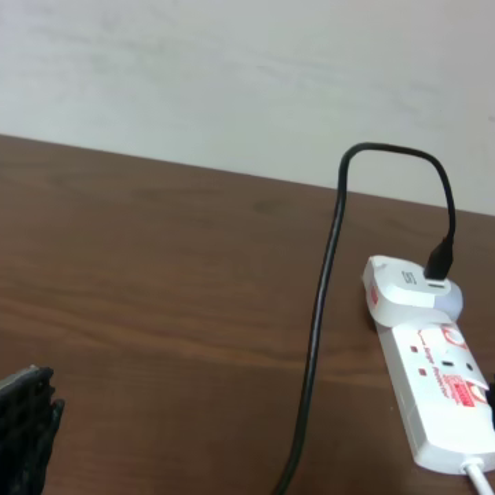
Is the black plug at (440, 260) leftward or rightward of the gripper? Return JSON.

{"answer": "right"}

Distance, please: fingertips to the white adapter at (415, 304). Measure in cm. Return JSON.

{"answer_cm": 27.3}

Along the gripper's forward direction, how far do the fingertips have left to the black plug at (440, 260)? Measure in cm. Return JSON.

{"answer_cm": 24.4}

